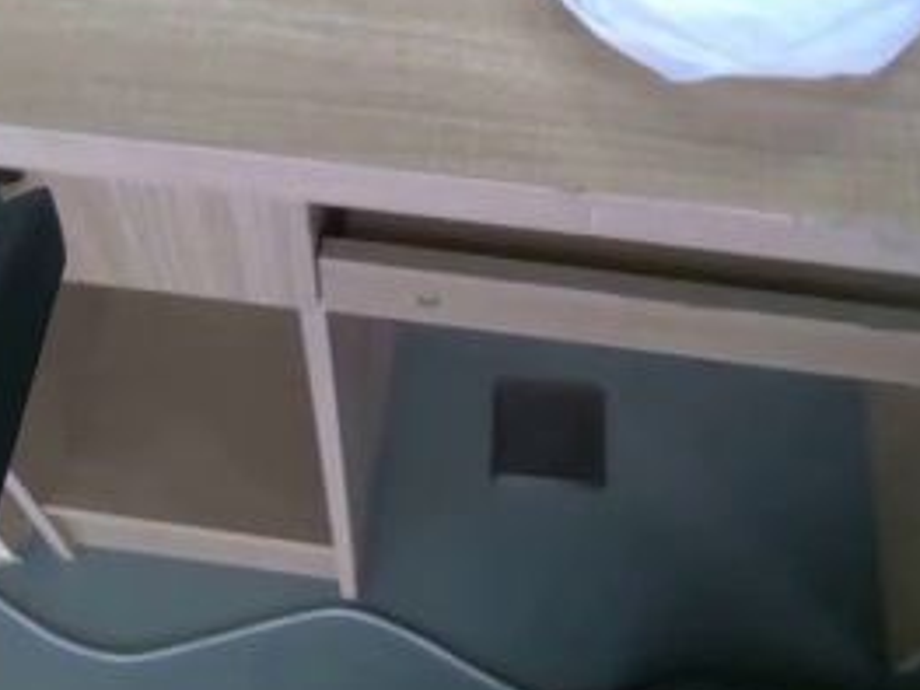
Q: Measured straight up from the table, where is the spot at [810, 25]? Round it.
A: 0.06m
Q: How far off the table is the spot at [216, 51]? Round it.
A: 0.00m
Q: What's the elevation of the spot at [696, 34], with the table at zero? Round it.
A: 0.05m
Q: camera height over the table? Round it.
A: 0.37m
